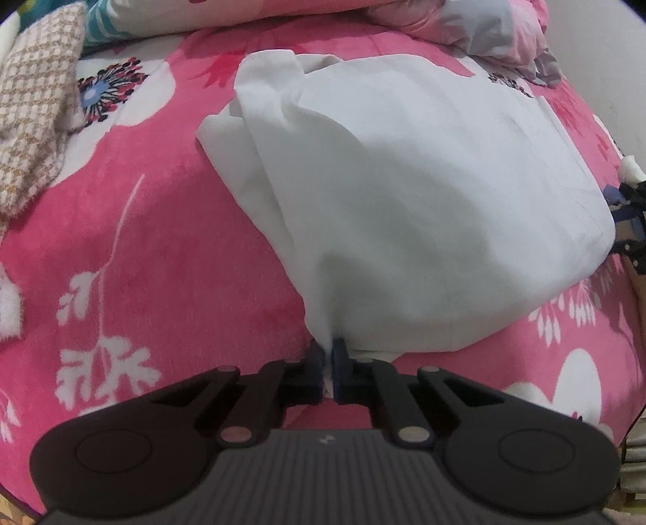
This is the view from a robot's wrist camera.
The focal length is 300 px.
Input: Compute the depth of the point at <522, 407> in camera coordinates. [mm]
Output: Close to 62 mm.
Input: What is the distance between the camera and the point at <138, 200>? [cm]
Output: Roughly 17.2 cm from the viewpoint.
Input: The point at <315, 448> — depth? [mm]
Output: The depth is 58 mm.
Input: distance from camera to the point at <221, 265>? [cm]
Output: 17.0 cm.
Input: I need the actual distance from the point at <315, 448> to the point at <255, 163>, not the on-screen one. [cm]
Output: About 16.1 cm apart.
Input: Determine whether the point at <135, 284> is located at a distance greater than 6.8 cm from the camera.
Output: yes
